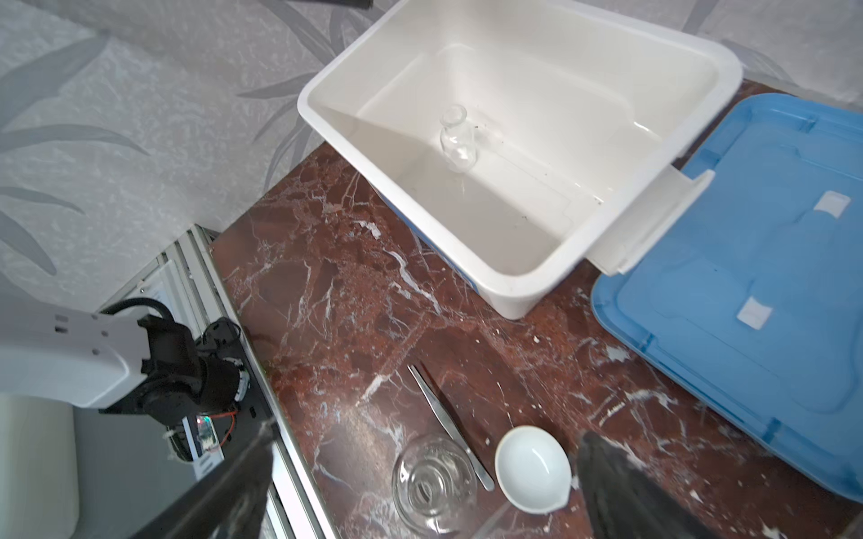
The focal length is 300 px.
Query: Which side edge, left or right, would the blue lid @ 738,306 leave the frame through if it took the longest horizontal path out?
Result: left
Query: From the wrist camera's view, which side of the blue lid @ 738,306 faces away from the gripper: left or right?
Result: right
